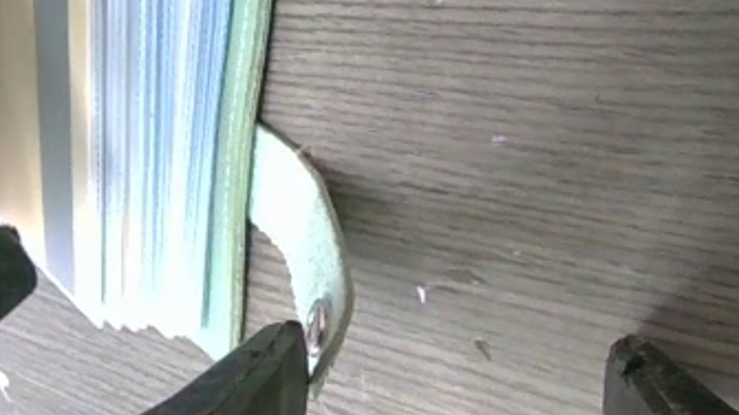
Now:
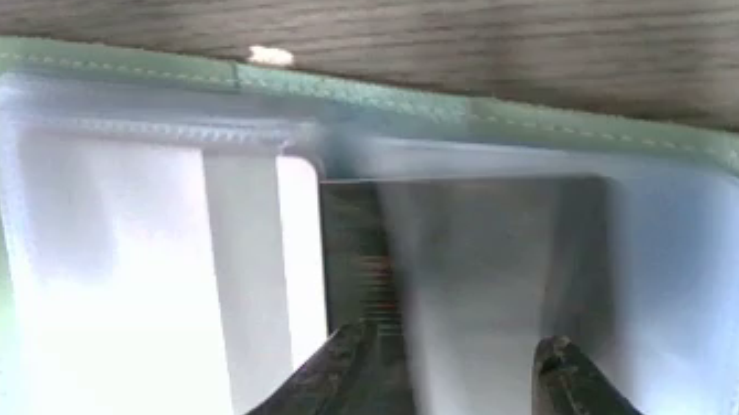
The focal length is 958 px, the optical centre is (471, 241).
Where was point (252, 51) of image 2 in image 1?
out of view
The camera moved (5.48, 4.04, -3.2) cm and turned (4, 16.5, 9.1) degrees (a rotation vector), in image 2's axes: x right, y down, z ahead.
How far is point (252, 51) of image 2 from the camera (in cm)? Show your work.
In image 1: out of view, so can't triangulate
Estimated depth ≈ 16.3 cm
